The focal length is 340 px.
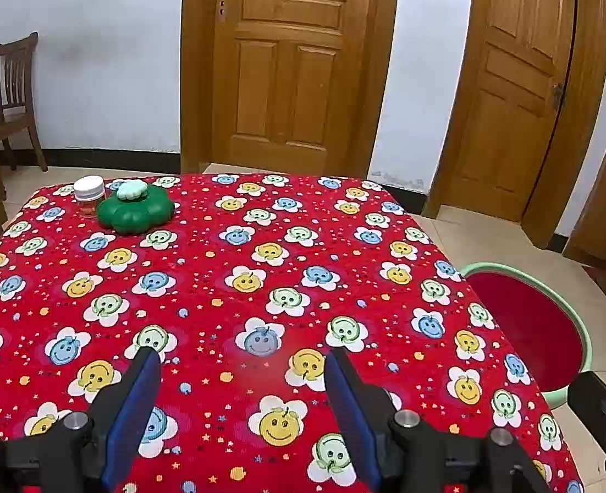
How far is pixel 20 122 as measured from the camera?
1.35 meters

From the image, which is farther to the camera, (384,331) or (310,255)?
(310,255)

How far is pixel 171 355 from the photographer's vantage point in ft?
0.76

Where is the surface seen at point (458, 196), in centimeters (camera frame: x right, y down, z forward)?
(98.9, -32.1, 196.0)

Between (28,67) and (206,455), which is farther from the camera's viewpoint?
(28,67)

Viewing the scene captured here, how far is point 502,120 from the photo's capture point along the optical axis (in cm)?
166.5

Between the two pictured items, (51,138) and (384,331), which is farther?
(51,138)

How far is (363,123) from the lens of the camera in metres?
1.55

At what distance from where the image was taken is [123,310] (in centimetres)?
25.3

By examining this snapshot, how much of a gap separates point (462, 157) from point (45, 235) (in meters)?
2.03

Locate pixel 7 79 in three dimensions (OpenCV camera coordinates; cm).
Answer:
(-172.9, -109.1, 128.0)

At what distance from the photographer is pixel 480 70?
151.0 centimetres

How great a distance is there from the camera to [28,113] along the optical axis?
4.577 feet

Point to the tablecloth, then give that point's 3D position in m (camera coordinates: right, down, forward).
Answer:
[229,255], at (-0.075, 0.009, 0.339)

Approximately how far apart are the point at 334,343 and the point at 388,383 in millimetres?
56

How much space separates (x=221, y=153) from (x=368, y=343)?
1808 millimetres

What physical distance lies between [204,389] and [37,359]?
141 millimetres

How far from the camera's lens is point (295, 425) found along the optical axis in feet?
0.66
